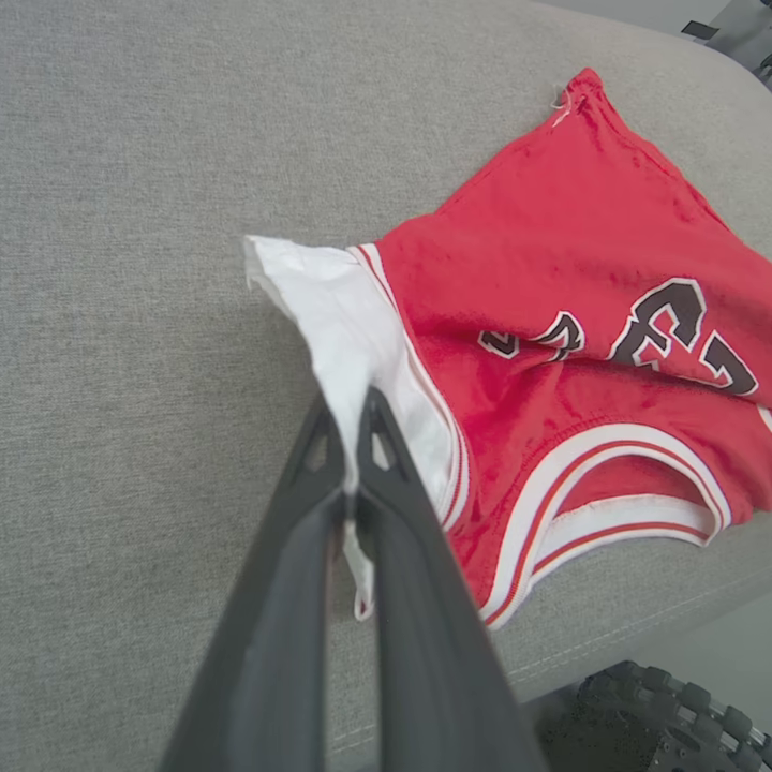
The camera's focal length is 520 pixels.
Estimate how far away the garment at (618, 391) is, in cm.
29.4
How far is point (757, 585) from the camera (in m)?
0.29
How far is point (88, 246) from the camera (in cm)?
22.0
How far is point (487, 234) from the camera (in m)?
0.26
